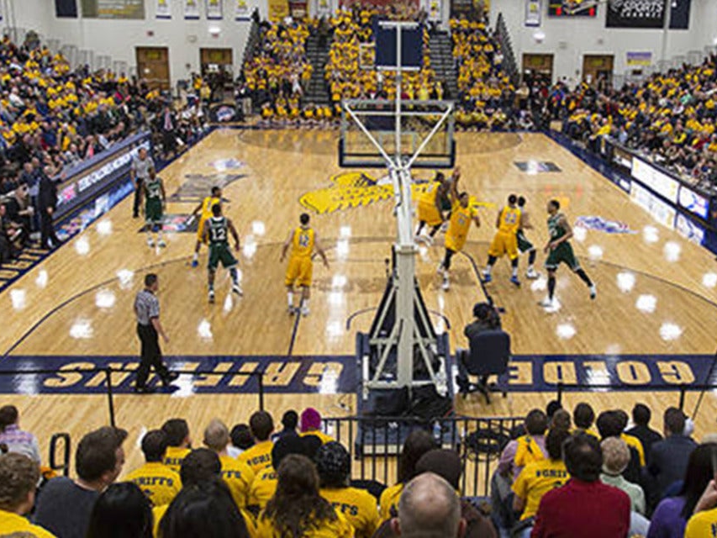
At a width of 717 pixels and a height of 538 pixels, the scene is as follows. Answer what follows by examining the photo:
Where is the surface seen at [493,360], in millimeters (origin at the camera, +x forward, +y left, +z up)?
(9594, -1496, -1007)

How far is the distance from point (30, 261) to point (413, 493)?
1392 cm

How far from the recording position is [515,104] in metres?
35.1

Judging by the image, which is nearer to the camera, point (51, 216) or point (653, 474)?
point (653, 474)

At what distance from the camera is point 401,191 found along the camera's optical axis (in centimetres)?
939

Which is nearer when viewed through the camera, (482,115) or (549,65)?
(482,115)

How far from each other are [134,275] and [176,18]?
2729cm

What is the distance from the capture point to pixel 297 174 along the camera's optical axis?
2337cm

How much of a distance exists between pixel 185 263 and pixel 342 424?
6688mm

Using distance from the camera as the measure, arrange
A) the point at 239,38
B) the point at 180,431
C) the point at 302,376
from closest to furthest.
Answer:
the point at 180,431 → the point at 302,376 → the point at 239,38

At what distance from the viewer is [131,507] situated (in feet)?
11.6

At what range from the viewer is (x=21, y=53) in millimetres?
32025

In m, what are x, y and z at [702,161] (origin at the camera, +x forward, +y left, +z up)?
(21.17, -8.47, 2.64)

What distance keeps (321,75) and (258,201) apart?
18.2 metres

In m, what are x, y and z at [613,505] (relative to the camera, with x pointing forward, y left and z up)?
(3.95, -1.16, -1.08)

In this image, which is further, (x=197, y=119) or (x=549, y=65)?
(x=549, y=65)

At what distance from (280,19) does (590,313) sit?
2955cm

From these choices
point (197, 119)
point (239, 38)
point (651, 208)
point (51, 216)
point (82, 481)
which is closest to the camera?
point (82, 481)

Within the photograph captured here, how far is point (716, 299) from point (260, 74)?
2599 centimetres

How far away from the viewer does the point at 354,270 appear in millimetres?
14951

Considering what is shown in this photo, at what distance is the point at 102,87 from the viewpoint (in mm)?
32261

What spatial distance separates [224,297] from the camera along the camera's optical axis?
44.3 feet

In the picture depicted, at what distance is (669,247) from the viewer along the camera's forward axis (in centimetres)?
1648
